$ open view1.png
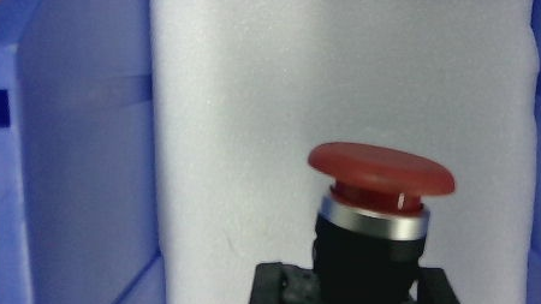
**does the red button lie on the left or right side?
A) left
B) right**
B) right

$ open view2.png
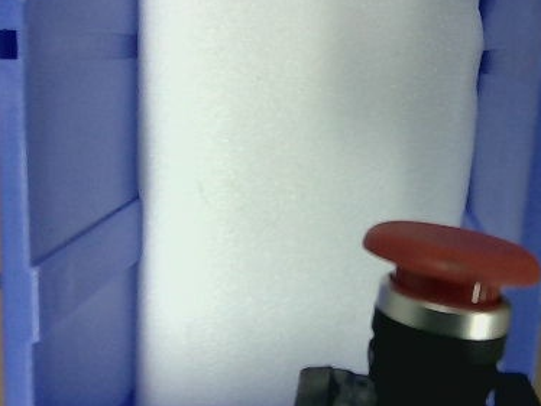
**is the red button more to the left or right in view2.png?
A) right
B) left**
A) right

